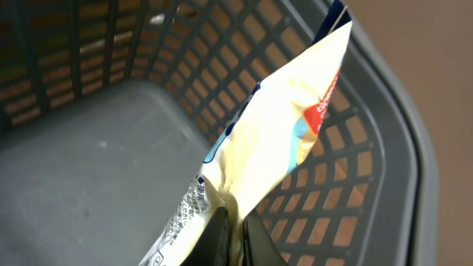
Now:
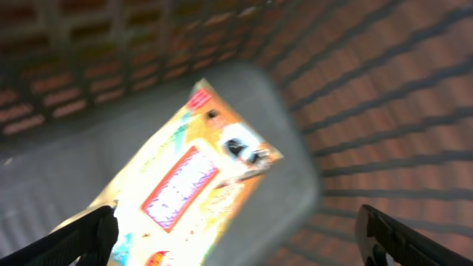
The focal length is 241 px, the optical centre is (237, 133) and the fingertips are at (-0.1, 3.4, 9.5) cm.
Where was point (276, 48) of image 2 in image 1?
[165, 62]
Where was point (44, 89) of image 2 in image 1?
out of view
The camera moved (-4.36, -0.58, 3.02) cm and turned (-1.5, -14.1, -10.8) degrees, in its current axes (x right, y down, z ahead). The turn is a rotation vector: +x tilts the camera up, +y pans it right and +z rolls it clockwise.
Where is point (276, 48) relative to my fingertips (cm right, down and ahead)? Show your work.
Same point in image 1: (165, 62)
Lens distortion: small
With the camera's turn undone = (165, 62) rotated by (1.5, 14.1, 10.8) degrees = (240, 51)
Parallax in x = 240 - 276 = -36 px
Pixels from centre = 240 - 237 = 3 px
Depth = (focal length * move right - pixels from centre * move ahead) / parallax = (241 * (-4.36) - 3 * 3.02) / (-36) = (-1050.76 - 9.06) / (-36) = -1059.82 / (-36) = 29.4 cm
Right of the camera ~ 4.9 cm
Down from the camera ~ -10.5 cm
From the fingertips = (right, down, depth) - fingertips = (4.9, -10.5, 29.4) - (-0.1, 3.4, 9.5) = (5.0, -13.9, 19.9) cm
Would the fingertips close on that exact spot? no
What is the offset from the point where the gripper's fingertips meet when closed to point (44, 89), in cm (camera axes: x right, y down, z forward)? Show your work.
Same point in image 1: out of view, so can't triangulate
Depth by eye ~ 18.0 cm
Right of the camera ~ -14.6 cm
Down from the camera ~ -3.4 cm
From the fingertips = (right, down, depth) - fingertips = (-14.6, -3.4, 18.0) - (-0.1, 3.4, 9.5) = (-14.5, -6.8, 8.5) cm
Would the fingertips close on that exact spot? no
